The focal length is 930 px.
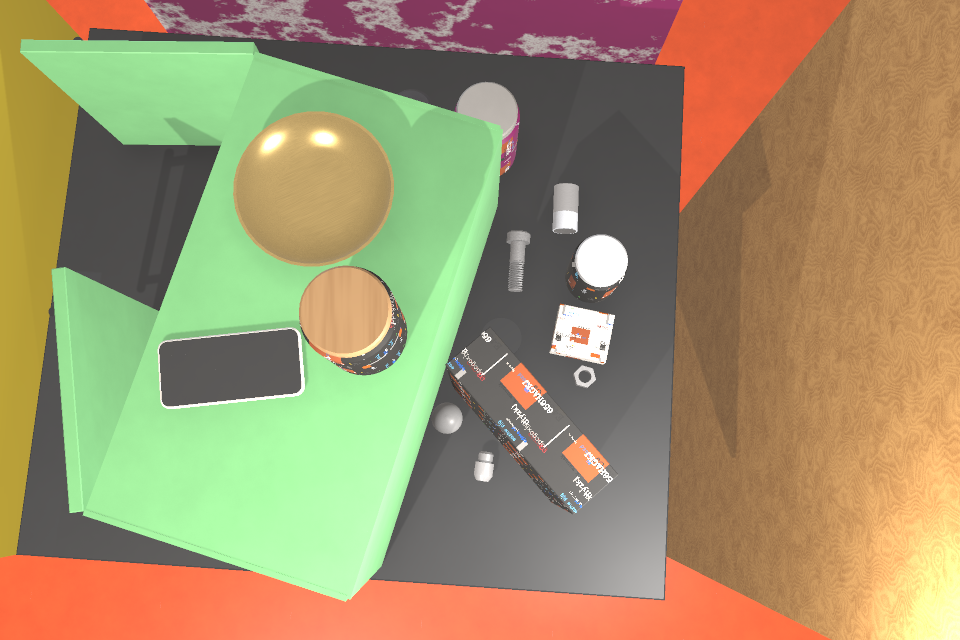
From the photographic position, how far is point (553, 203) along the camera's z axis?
124.1cm

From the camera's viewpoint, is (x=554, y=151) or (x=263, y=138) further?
(x=554, y=151)

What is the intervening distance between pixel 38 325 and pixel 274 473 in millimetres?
569

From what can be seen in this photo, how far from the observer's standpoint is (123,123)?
3.897 feet

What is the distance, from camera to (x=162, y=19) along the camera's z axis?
1.574m

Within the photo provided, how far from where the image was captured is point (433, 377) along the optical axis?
107.3cm

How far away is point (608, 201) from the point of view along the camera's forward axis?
125.9 cm

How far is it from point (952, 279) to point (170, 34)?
1.033m

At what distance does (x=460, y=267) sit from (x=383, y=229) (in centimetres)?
9.0

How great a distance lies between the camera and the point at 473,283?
124.2 cm

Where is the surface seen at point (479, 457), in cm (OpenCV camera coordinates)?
(-0.1, 17.5, 119.0)

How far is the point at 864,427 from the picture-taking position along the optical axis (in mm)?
981

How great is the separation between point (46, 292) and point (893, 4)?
44.37 inches

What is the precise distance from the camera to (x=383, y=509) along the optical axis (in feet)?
3.140

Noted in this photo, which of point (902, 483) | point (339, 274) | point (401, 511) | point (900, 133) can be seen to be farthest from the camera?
point (401, 511)

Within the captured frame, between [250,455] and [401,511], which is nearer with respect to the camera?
[250,455]

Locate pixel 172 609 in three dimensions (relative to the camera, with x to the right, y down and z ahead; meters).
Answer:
(-0.686, 0.646, 2.084)
